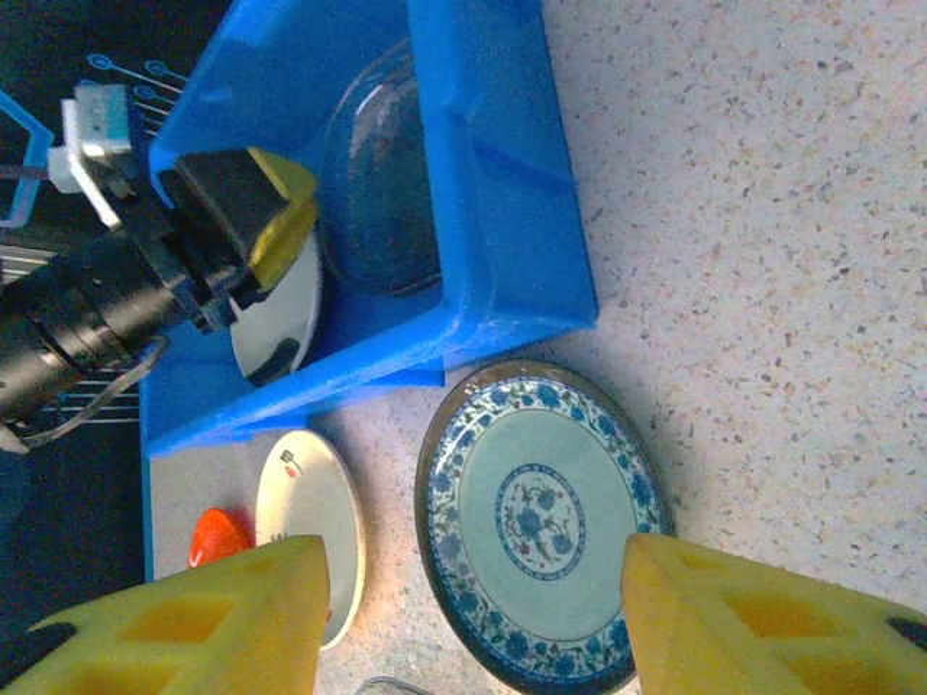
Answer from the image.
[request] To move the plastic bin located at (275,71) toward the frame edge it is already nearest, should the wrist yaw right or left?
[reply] Right
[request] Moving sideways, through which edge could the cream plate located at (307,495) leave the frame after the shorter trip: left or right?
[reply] Left
